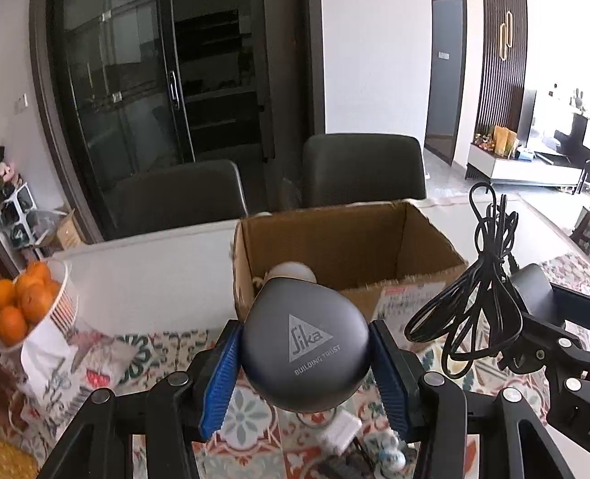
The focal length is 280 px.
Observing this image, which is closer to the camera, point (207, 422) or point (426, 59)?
point (207, 422)

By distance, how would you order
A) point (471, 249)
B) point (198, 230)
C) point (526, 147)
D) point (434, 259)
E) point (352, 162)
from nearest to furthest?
point (434, 259) → point (471, 249) → point (198, 230) → point (352, 162) → point (526, 147)

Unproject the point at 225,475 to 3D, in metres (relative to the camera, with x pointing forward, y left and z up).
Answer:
(0.220, 0.082, -0.261)

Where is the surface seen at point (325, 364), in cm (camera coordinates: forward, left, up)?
(9.4, -1.1, -4.6)

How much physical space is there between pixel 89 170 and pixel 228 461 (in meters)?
1.75

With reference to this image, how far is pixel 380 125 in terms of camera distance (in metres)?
1.37

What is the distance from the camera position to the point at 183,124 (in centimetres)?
130.4

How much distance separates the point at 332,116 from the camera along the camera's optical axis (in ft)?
4.29

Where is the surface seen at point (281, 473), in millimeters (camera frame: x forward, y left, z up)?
(224, 18, -254)

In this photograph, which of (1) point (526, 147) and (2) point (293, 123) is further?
(1) point (526, 147)

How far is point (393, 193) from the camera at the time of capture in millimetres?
805

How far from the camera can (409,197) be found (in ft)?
2.65

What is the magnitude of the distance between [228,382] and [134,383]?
34.3 cm

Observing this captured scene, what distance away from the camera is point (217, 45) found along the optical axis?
2525 mm

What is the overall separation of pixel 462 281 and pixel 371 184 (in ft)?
2.37

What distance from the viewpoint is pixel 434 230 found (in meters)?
0.30

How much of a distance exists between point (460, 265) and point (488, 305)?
15.1 centimetres

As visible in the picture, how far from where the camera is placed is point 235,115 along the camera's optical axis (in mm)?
2919

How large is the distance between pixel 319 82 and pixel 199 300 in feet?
3.86

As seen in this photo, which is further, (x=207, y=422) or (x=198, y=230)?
(x=198, y=230)

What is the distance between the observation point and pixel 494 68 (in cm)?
175.8

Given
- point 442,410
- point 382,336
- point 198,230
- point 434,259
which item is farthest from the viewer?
point 198,230

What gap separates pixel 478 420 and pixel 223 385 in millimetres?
84
